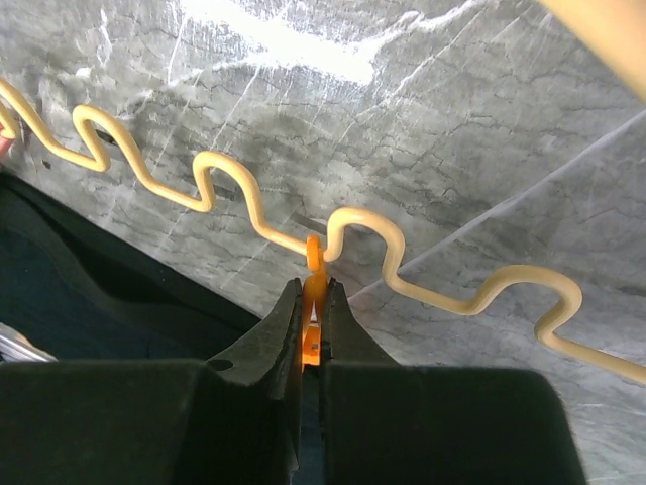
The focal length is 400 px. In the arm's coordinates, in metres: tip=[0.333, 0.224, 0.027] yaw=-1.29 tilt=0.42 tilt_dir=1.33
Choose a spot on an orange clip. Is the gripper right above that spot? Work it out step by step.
Orange clip: pixel (315, 287)
Where the gripper would land: (329, 267)
Offset right in the image ≈ 0.005 m, ignoring height (the point only appears left of the landing spot because of the viewpoint)
Offset up in the image ≈ 0.013 m, ignoring height (the point only appears below the landing spot because of the viewpoint)
Image right, in the arm's axes = (cos(yaw), sin(yaw)) = (cos(-1.29), sin(-1.29)) = (0.277, -0.961)
Image up, in the arm's axes = (-sin(yaw), cos(yaw)) = (0.961, 0.277)
Move = offset right · image right + offset up · image up = 0.005 · (0.277, -0.961) + 0.013 · (0.961, 0.277) = (0.014, -0.001) m
Goal = tip + move = (0.333, 0.224) + (0.014, -0.001) = (0.347, 0.223) m
Length of the move = √(0.014² + (-0.001)²) = 0.014 m
Lined up (within 0.02 m)? 0.014 < 0.02, so yes
